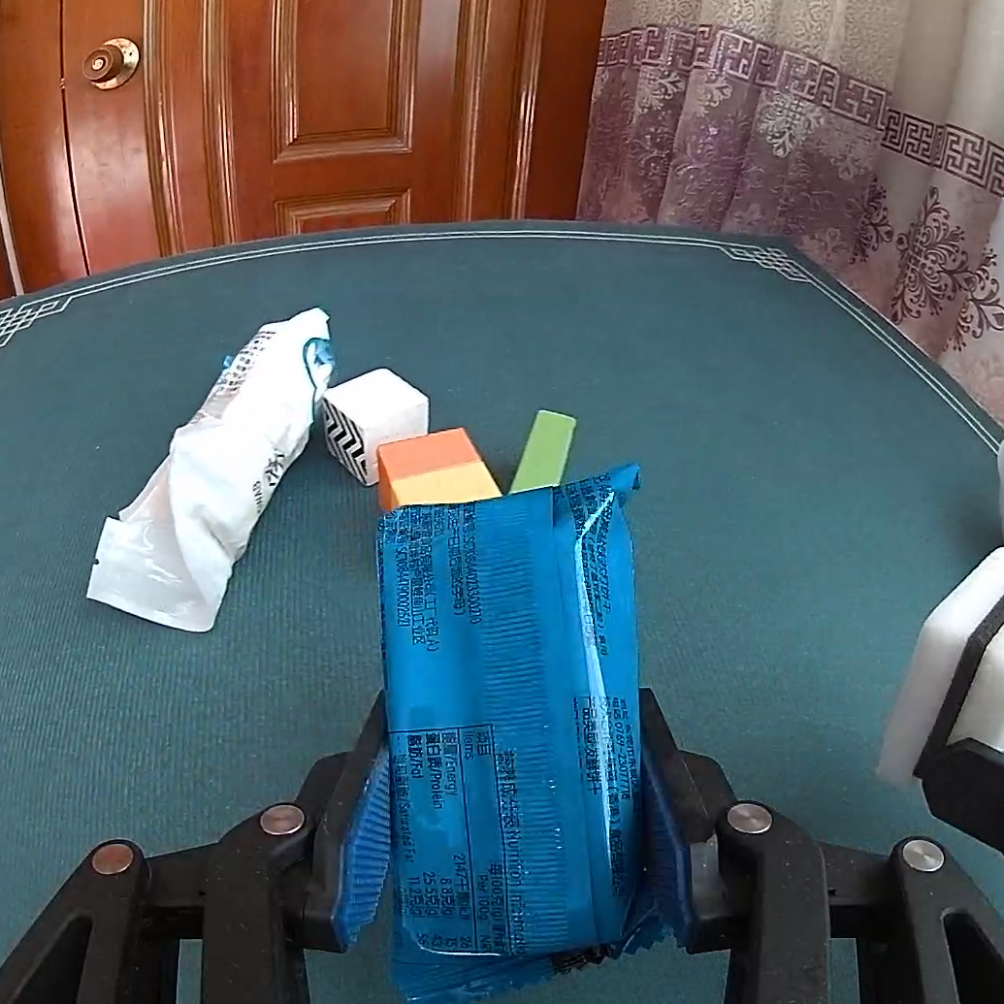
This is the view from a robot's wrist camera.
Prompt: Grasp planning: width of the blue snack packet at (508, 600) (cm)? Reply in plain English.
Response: Roughly 4.3 centimeters.

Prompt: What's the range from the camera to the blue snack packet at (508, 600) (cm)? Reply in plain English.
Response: Looks like 10.2 centimeters.

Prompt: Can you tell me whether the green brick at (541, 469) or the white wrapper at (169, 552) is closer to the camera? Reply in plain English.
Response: It looks like the white wrapper is nearer.

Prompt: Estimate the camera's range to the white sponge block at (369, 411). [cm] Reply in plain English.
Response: 21.2 centimeters or so.

